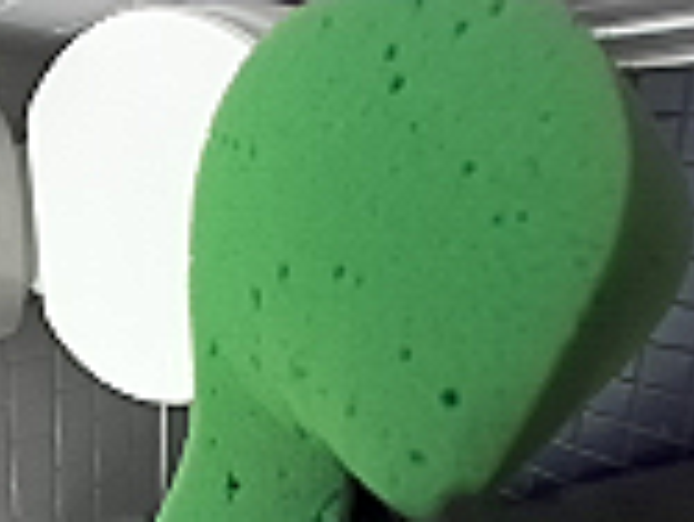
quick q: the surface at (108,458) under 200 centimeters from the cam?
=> Yes
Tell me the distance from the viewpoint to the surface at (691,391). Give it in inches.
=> Roughly 21.9 inches
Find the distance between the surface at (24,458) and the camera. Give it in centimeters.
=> Roughly 86.6 centimeters
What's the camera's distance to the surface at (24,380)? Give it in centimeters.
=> Roughly 85.4 centimeters
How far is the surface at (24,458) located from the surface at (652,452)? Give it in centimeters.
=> Roughly 101.3 centimeters
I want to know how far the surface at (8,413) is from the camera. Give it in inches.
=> Roughly 32.9 inches
